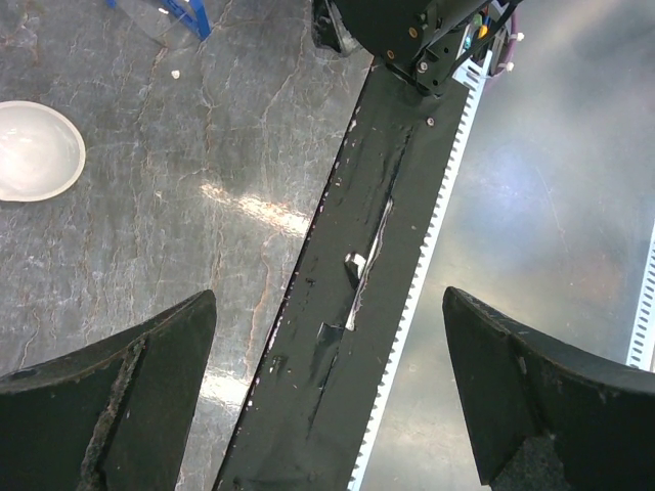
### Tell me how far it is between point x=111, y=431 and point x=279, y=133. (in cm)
30.4 cm

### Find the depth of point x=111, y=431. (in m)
0.079 m

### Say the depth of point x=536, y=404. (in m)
0.080 m

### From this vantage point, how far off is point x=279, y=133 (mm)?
351 mm

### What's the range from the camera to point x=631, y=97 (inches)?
21.5 in

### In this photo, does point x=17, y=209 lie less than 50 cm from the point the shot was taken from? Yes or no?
yes

